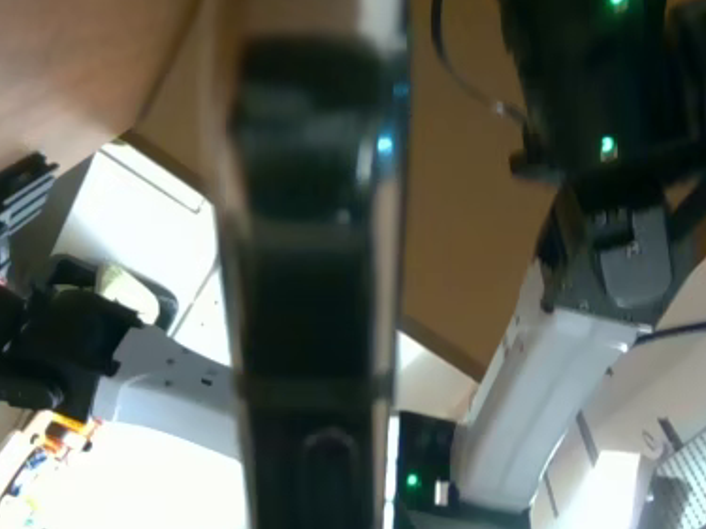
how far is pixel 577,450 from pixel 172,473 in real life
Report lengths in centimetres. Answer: 214.4
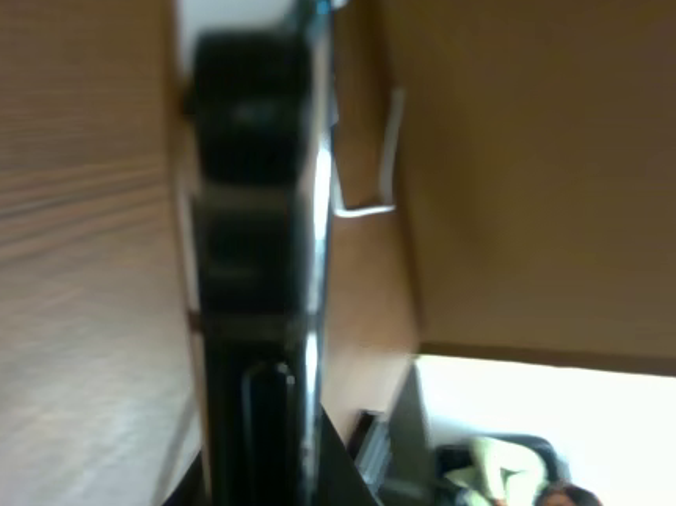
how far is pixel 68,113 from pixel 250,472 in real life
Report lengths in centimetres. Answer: 23.5
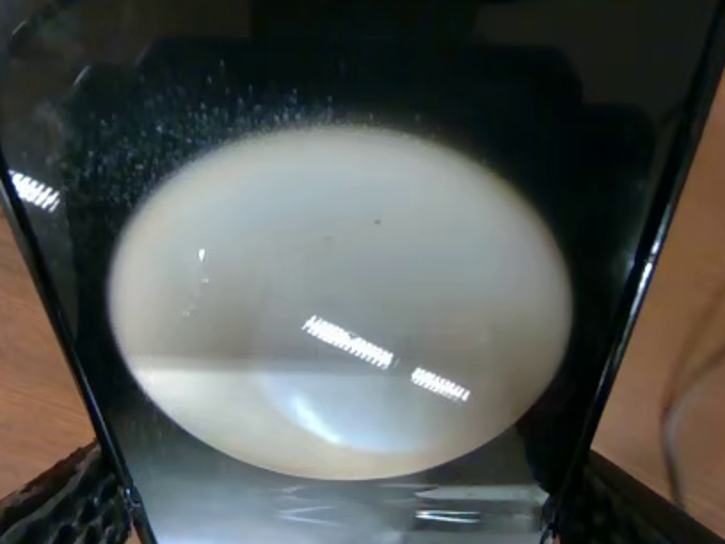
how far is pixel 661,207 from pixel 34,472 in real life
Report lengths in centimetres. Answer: 37.4
